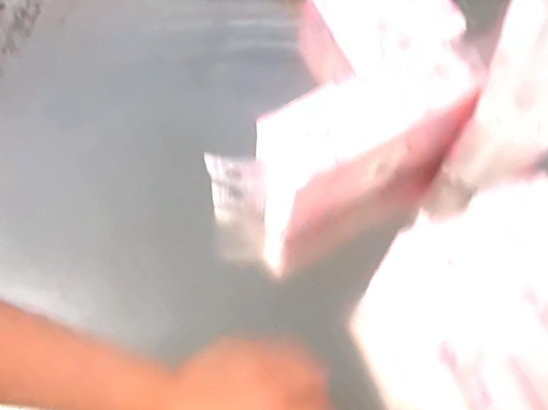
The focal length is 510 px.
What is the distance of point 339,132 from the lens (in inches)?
20.12

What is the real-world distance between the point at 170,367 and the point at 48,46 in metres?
0.57

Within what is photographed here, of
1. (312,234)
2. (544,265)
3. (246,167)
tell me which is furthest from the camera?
(312,234)

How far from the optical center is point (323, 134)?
507 millimetres

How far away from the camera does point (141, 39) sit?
2.649 feet

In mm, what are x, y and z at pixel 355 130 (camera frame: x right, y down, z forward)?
(82, -76, 516)

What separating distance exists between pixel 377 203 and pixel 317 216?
0.11m

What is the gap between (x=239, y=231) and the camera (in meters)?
0.65

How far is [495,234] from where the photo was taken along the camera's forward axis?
471 mm

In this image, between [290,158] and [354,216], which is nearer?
[290,158]

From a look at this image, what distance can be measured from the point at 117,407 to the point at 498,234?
0.35 meters

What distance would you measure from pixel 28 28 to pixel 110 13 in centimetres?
11.8

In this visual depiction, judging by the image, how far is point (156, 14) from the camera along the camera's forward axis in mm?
799

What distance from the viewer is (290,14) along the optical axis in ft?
2.68

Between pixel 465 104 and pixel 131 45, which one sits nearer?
pixel 465 104

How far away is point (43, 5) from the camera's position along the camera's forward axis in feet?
2.51

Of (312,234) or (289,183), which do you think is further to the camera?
(312,234)

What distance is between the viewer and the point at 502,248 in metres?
0.47

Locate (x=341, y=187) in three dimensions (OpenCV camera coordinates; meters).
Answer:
(0.073, -0.019, 0.558)

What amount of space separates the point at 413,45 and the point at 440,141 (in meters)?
0.12

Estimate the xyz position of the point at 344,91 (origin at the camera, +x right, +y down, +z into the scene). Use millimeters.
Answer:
(74, -119, 537)

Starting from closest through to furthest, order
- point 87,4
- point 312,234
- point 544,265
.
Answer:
point 544,265 < point 312,234 < point 87,4

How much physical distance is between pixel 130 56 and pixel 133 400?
0.60 m
